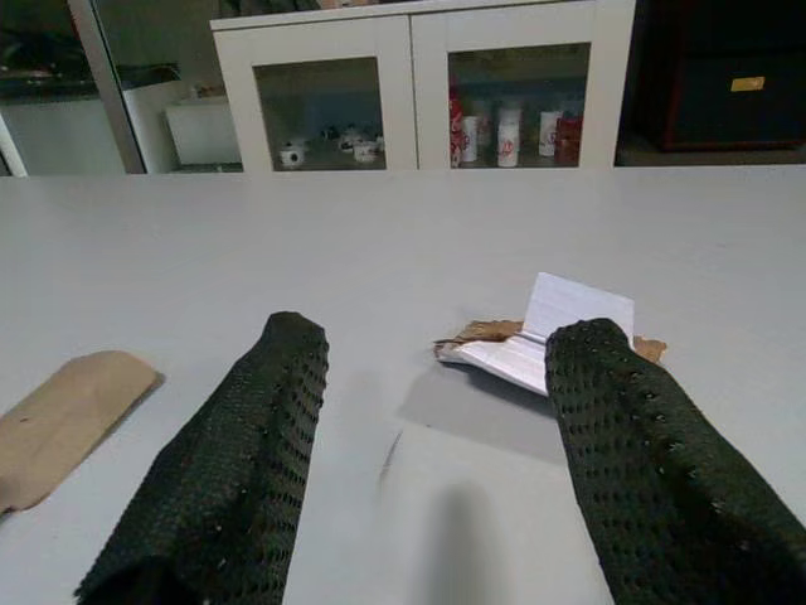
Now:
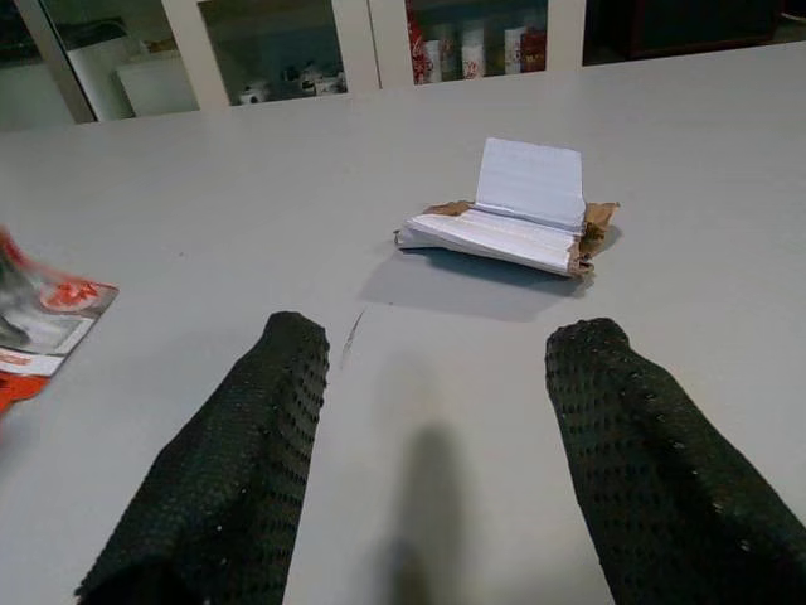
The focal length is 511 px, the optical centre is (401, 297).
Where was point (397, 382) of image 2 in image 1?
[434, 525]
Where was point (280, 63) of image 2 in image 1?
[322, 123]
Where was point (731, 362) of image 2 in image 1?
hidden
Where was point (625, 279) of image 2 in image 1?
hidden
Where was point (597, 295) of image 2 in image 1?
hidden
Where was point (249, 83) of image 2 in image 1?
[291, 139]
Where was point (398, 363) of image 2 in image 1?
[435, 501]
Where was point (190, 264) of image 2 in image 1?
[230, 351]
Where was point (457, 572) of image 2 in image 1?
out of view
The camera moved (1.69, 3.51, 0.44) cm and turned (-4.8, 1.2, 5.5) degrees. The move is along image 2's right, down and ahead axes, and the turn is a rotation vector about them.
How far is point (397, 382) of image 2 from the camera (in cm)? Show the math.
Same point in image 1: (434, 525)
Lens distortion: small
Without the rotation = (434, 525) rotated by (4.8, -1.2, -5.5) degrees = (441, 472)
Shift in y = 472 − 382 = 90 px
Pixels from centre = 472 − 297 = 175 px
Depth = (focal length × move down − pixels from centre × move ahead) ÷ shift = (511 × 3.51 − 175 × 0.44) ÷ 90 = (1793.61 − 77) ÷ 90 = 1716.61 ÷ 90 = 19.1 cm
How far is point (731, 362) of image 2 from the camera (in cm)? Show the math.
Same point in image 1: hidden, so can't triangulate
Depth by eye ≈ 17.5 cm
